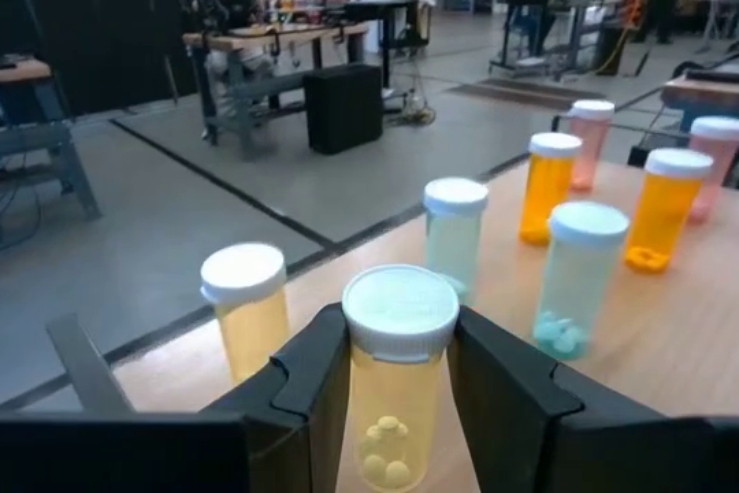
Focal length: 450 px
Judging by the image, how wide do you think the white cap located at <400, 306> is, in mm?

about 25 millimeters

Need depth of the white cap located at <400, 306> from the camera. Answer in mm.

about 101 millimeters

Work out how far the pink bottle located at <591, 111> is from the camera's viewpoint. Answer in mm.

about 300 millimeters

